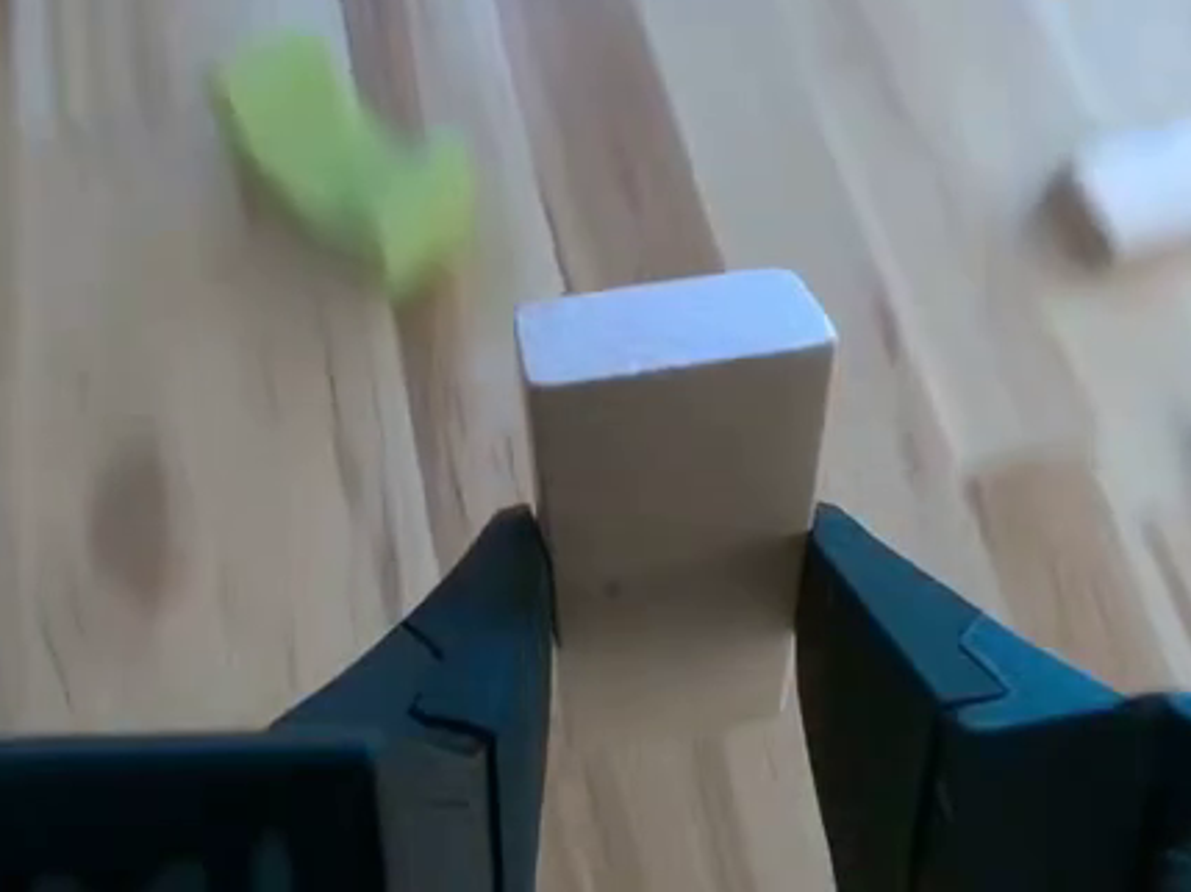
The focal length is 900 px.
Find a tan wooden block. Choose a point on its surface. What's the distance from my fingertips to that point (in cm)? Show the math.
Where the fingertips would meet: pixel (662, 546), depth: about 10.9 cm
Tan wooden block: pixel (678, 365), depth: about 8.1 cm
Forward = object depth - fingertip depth = 8.1 - 10.9 = -2.8 cm
Right of the fingertips: about -0.1 cm
Down from the fingertips: about -2.1 cm
Total distance = sqrt(forward^2 + right^2 + down^2) = sqrt((-2.8)^2 + (-0.1)^2 + (-2.1)^2) = 3.5 cm
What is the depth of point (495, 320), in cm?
23.0
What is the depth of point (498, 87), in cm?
25.7
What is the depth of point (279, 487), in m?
0.208
